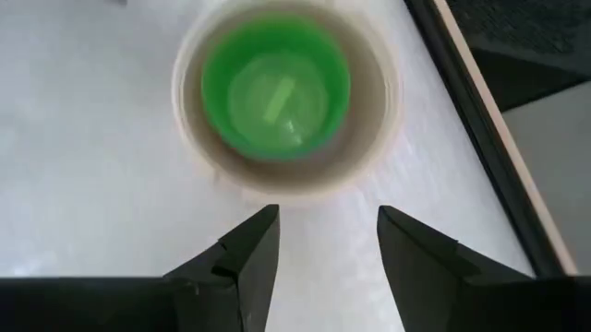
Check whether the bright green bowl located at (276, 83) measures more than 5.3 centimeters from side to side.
Yes.
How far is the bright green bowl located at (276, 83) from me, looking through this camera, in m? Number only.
0.274
